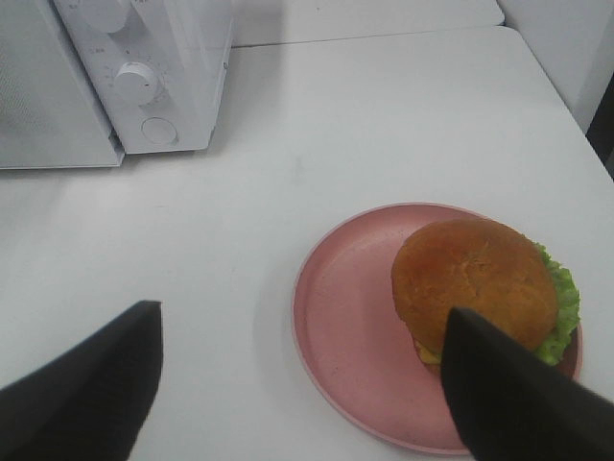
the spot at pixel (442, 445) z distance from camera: 29.5cm.
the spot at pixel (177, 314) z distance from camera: 40.1cm.
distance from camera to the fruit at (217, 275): Fruit not found.
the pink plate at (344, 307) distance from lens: 37.5cm.
